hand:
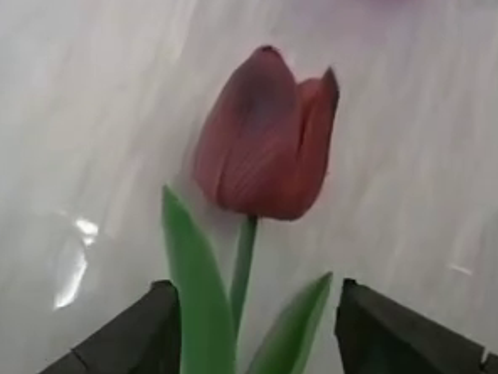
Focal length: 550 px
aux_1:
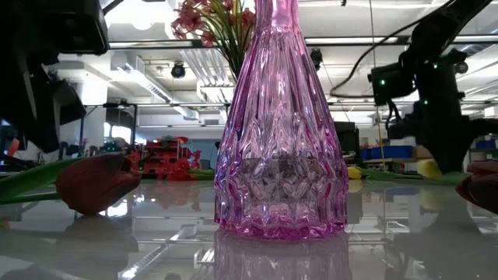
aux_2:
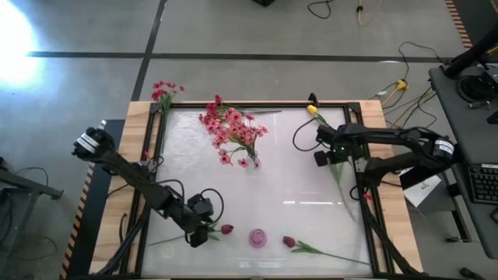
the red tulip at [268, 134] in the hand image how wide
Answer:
0.034 m
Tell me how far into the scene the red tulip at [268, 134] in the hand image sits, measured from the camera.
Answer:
0.140 m
